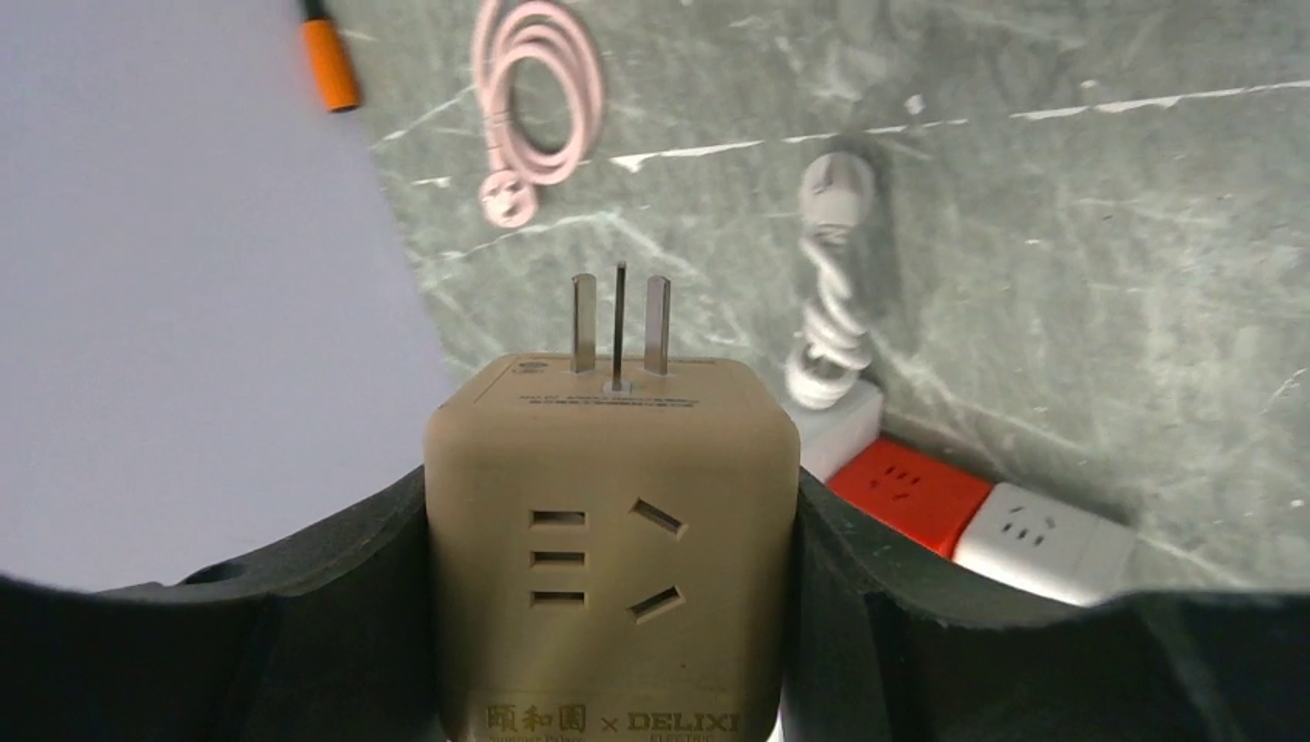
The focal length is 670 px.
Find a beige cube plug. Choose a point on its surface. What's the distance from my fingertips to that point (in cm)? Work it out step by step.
Where the fingertips would meet: pixel (625, 453), depth ≈ 14.9 cm
Beige cube plug: pixel (614, 512), depth ≈ 9.3 cm
Ahead = object depth - fingertip depth = 9.3 - 14.9 = -5.6 cm
Right of the fingertips ≈ 0.1 cm
Down from the fingertips ≈ 0.2 cm
Distance = √(ahead² + right² + down²) = √((-5.6)² + 0.1² + 0.2²) = 5.6 cm
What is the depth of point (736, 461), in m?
0.093
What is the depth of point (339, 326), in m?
0.556
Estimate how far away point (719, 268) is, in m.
0.374
